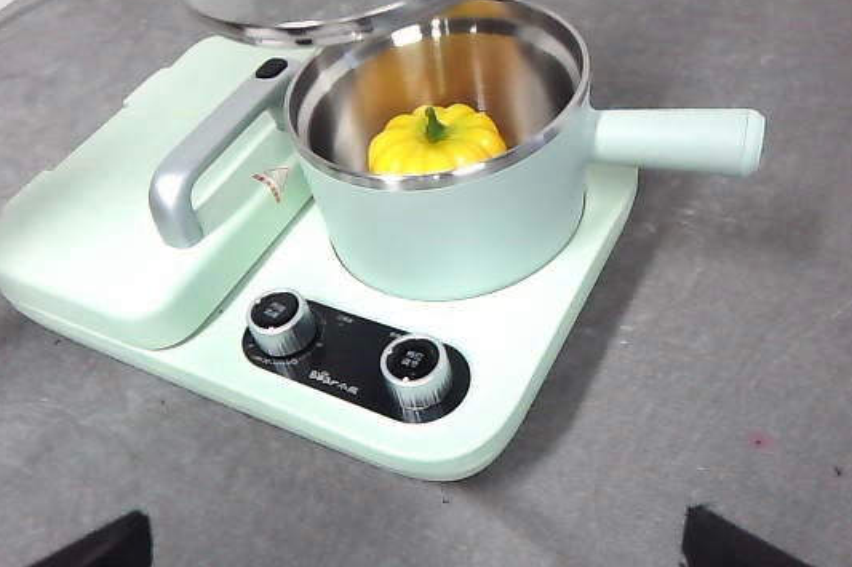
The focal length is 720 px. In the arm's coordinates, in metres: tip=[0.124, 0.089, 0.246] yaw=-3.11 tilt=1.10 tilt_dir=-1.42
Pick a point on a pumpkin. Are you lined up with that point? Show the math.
Pumpkin: pixel (437, 139)
Where the gripper would land if lowered vertically: below the image
Error right in the image ≈ -0.014 m
Error up in the image ≈ 0.289 m
Image right, in the arm's axes = (cos(yaw), sin(yaw)) = (cos(-3.11), sin(-3.11)) = (-1.000, -0.032)
Image up, in the arm's axes = (-sin(yaw), cos(yaw)) = (0.032, -1.000)
Move = error right × image right + error up × image up = -0.014 × (-1.000, -0.032) + 0.289 × (0.032, -1.000) = (0.023, -0.289) m
Target = tip + move = (0.124, 0.089) + (0.023, -0.289) = (0.147, -0.200) m
Distance to move = √(0.023² + (-0.289)²) = 0.290 m
Lined up (within 0.02 m)? 0.290 ≥ 0.02, so no
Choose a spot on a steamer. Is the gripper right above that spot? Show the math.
Steamer: pixel (449, 187)
Where the gripper would land if lowered vertically: below the image
Error right in the image ≈ -0.006 m
Error up in the image ≈ 0.219 m
Image right, in the arm's axes = (cos(yaw), sin(yaw)) = (cos(-3.11), sin(-3.11)) = (-1.000, -0.032)
Image up, in the arm's axes = (-sin(yaw), cos(yaw)) = (0.032, -1.000)
Move = error right × image right + error up × image up = -0.006 × (-1.000, -0.032) + 0.219 × (0.032, -1.000) = (0.013, -0.219) m
Target = tip + move = (0.124, 0.089) + (0.013, -0.219) = (0.137, -0.130) m
Distance to move = √(0.013² + (-0.219)²) = 0.219 m
Lined up (within 0.02 m)? 0.219 ≥ 0.02, so no
